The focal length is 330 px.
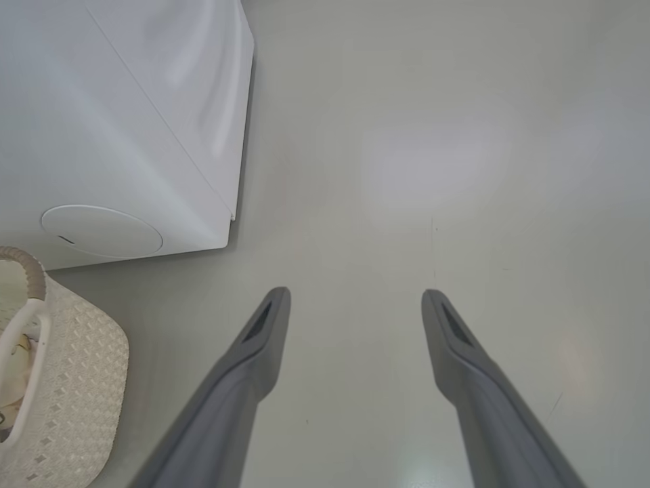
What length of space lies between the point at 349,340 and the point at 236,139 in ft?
1.10

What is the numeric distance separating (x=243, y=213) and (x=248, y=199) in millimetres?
23

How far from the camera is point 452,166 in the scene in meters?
0.42

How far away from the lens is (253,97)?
0.57m

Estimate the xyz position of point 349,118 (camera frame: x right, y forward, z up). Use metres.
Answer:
(0.037, 0.501, 0.188)

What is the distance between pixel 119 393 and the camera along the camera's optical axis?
0.35m

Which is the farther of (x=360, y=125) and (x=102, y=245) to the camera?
(x=360, y=125)

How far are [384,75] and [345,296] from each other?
15.13 inches

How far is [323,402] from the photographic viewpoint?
0.31 metres

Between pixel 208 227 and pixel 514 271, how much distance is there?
0.33 metres

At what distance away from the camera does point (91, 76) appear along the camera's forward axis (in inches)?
9.10

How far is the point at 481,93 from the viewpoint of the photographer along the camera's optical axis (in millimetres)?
473

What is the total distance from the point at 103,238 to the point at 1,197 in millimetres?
93

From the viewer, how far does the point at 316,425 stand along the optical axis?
302mm

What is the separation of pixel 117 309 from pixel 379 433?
33.6cm

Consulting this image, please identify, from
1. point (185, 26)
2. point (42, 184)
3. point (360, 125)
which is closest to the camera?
point (42, 184)

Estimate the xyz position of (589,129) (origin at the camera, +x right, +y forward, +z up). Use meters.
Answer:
(0.342, 0.401, 0.148)

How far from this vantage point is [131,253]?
15.89 inches

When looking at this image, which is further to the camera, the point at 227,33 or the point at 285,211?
the point at 227,33

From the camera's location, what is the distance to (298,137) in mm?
502

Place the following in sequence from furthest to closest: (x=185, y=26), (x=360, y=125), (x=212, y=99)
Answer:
1. (x=360, y=125)
2. (x=212, y=99)
3. (x=185, y=26)

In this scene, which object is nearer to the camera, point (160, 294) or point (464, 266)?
point (464, 266)

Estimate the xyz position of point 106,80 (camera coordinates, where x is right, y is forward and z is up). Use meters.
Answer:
(-0.158, 0.244, 0.119)
